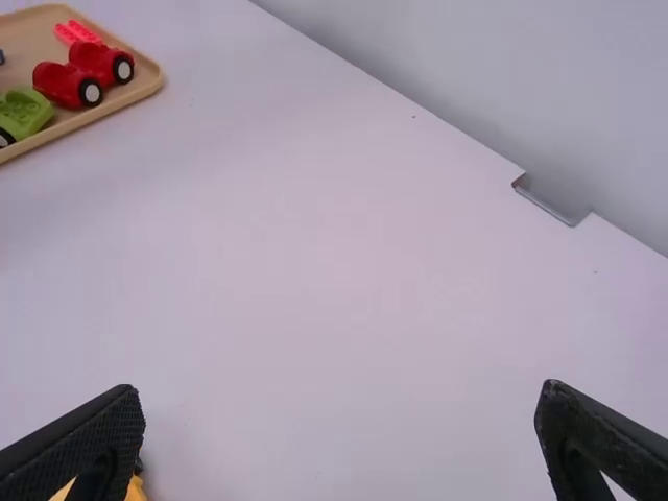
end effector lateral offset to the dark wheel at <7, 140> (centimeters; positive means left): +29.7
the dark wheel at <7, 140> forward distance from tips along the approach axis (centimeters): 30.2
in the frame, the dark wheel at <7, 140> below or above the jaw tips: above
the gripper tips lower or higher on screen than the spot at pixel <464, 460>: higher
